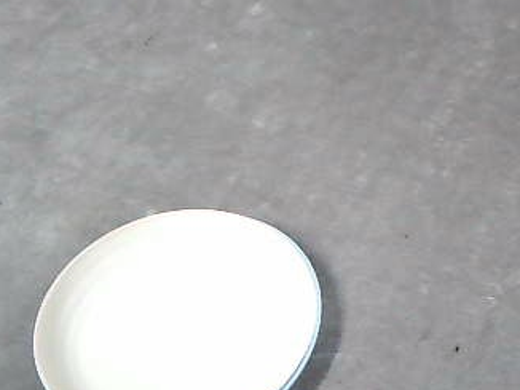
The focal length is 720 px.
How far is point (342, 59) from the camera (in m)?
0.705
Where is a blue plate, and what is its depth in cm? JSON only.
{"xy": [291, 374], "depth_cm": 48.7}
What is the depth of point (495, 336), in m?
0.500
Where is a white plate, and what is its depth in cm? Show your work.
Location: (176, 322)
Endpoints: (34, 329), (319, 329)
Apparent size = 319 - 34 = 285 px
True size ≈ 21.6 cm
Depth = focal length × true size / apparent size = 720 × 21.6 / 285 = 54.6 cm
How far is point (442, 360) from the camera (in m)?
0.495
